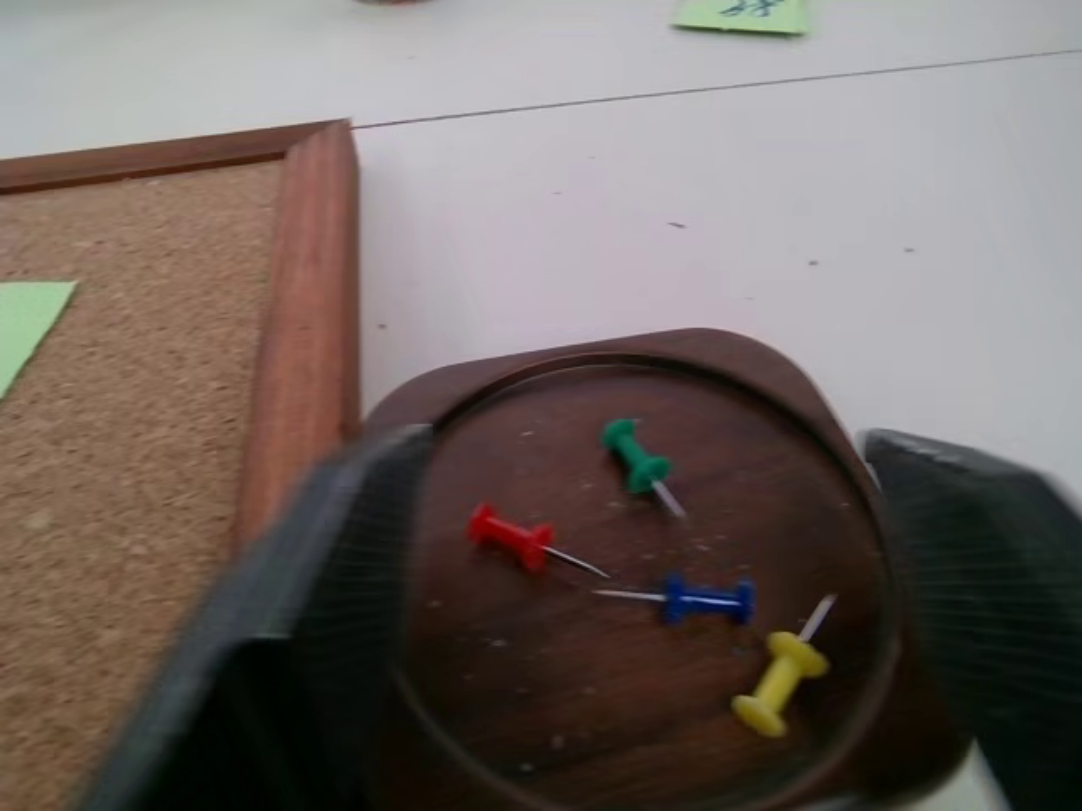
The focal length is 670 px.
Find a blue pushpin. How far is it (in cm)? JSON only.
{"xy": [682, 600], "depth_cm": 10.8}
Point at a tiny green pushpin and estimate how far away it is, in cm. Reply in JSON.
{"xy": [648, 468], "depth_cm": 12.3}
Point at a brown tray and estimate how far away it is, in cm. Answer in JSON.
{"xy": [546, 693], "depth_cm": 10.0}
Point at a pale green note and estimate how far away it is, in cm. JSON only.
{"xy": [31, 304], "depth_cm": 15.8}
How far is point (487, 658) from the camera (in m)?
0.104
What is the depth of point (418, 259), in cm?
18.4
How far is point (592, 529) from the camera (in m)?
0.119
